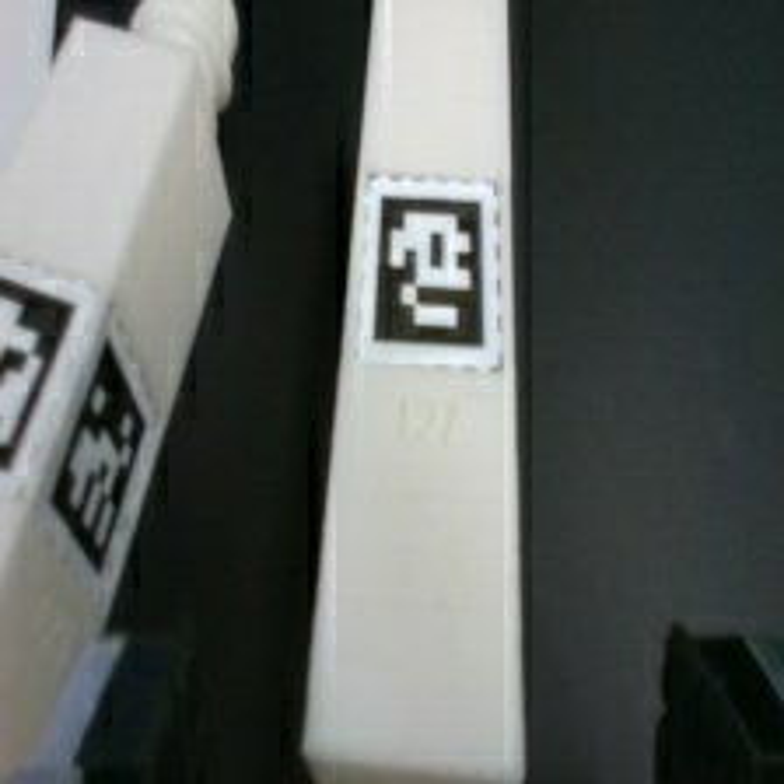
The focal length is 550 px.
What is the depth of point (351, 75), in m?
0.165
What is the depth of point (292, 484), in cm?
12.3
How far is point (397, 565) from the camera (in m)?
0.086
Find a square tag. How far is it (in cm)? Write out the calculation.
Pixel: (432, 281)
Edges: (365, 274), (498, 274)
Size in the image = 498 - 365 = 133 px
Real size ≈ 2.5 cm
Distance from the camera = focal length × real size / size in the image = 550 × 2.5 / 133 = 10.3 cm
